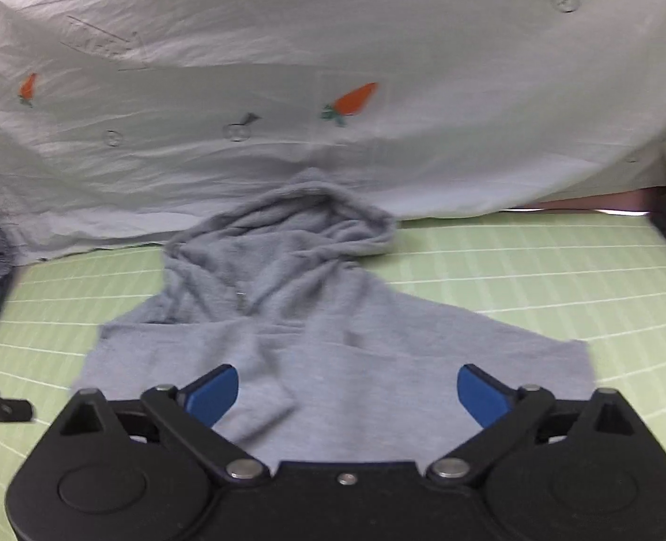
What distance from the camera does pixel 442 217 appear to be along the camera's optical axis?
0.418 metres

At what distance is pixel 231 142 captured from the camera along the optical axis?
40.7cm

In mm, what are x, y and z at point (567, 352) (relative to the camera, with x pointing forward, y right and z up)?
(247, 202, -70)

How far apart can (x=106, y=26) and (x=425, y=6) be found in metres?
0.353

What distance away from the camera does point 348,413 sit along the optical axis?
244 millimetres

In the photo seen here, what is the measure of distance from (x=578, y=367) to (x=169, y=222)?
1.722 ft

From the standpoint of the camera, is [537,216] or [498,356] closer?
[498,356]

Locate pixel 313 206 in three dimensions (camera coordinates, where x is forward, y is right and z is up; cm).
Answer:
(42.6, -2.5, 7.9)

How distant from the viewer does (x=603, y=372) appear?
9.26 inches

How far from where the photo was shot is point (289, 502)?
0.047 m

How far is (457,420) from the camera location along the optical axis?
222 millimetres

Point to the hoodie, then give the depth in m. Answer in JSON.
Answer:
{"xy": [343, 354], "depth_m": 0.285}

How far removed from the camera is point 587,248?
1.188 ft

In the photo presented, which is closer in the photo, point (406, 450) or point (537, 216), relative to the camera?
point (406, 450)

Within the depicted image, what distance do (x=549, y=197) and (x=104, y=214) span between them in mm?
671

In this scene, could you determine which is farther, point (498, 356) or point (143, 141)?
point (143, 141)

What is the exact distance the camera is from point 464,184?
40.6 centimetres

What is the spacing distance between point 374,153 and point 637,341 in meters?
0.365

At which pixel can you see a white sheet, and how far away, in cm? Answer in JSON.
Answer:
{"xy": [343, 48], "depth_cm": 30.8}
